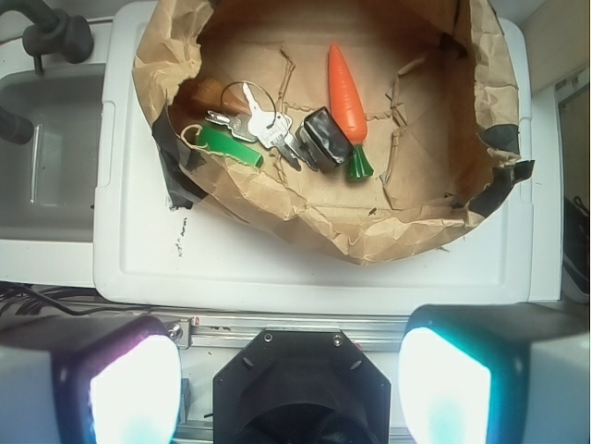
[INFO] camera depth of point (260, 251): 28 centimeters.
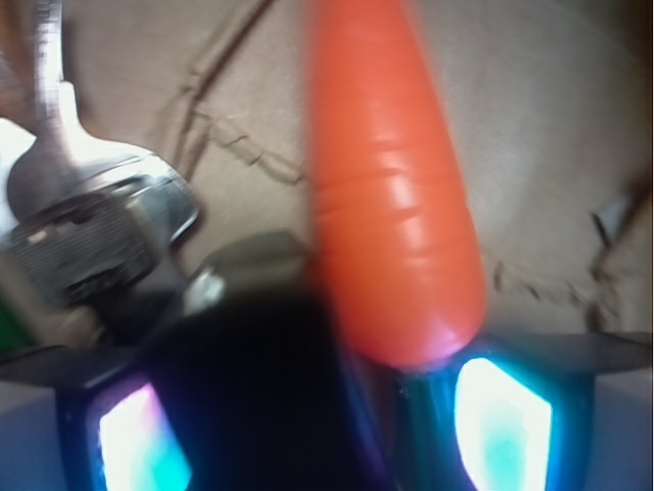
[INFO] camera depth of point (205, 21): 7 centimeters.
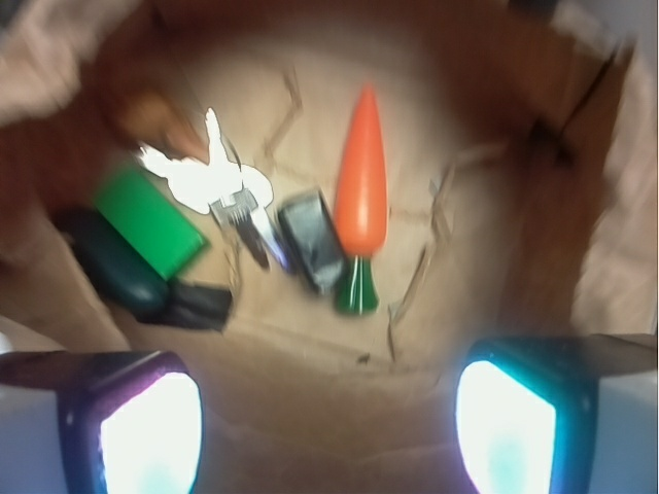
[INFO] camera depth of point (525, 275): 19 centimeters.
